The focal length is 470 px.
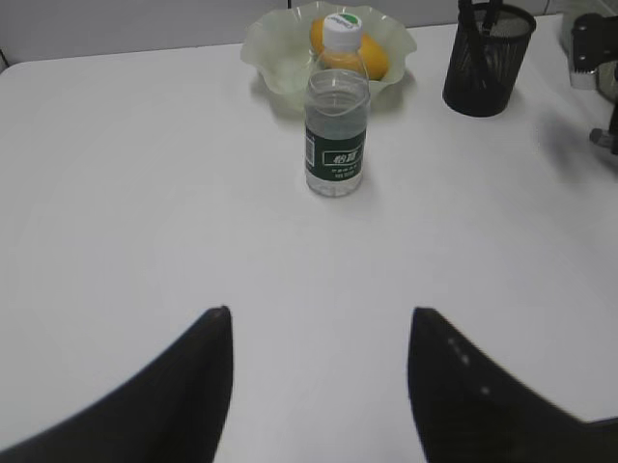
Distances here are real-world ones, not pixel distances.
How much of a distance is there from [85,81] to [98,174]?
0.18m

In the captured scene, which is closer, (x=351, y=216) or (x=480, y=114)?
(x=351, y=216)

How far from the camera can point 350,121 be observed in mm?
414

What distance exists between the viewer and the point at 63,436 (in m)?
0.07

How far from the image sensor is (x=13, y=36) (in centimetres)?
61.9

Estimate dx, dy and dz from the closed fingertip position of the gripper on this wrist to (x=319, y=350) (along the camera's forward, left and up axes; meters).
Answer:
(0.251, -0.005, -0.070)

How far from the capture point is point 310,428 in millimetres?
333

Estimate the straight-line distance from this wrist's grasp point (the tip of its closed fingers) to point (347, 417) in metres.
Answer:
0.24

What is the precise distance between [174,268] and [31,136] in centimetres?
26.8

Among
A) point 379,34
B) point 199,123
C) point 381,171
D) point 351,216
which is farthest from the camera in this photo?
point 379,34

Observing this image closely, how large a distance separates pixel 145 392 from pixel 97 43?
675mm

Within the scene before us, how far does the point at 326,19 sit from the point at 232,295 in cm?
23.8

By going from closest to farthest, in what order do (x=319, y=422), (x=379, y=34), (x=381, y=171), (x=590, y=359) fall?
(x=319, y=422) → (x=590, y=359) → (x=381, y=171) → (x=379, y=34)

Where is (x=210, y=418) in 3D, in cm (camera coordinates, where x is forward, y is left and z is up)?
(10.0, 2.0, -4.2)

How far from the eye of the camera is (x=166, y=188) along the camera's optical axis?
0.49 metres

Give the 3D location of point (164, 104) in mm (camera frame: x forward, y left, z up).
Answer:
(584, 177, 135)

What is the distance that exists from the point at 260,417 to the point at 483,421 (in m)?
0.29

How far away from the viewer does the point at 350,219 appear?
460 millimetres

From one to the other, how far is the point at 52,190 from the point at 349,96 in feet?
1.04

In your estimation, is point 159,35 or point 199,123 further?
point 159,35

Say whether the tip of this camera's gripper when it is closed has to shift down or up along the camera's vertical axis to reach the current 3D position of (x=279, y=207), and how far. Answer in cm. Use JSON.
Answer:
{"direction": "up", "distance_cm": 4.2}

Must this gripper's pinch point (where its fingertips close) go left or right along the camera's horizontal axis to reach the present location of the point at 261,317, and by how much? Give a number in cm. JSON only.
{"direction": "left", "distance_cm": 4.2}

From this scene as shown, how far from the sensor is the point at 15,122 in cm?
56.2

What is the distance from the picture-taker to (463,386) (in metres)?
0.08

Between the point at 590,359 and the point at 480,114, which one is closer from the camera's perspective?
the point at 590,359

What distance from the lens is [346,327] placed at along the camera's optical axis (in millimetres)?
383

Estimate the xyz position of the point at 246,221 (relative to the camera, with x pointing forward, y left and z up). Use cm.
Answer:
(45.9, 6.0, -0.6)
